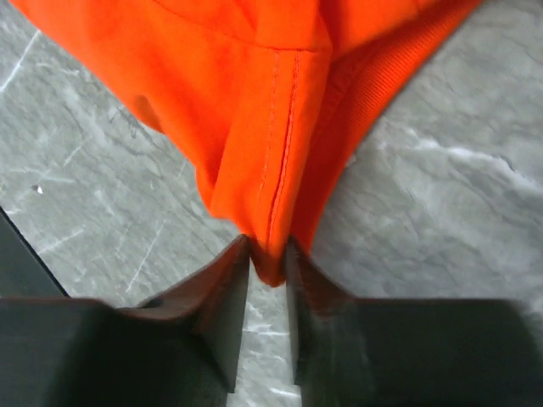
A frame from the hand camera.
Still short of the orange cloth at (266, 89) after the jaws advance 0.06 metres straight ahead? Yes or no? No
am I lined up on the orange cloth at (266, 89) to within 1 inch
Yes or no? No
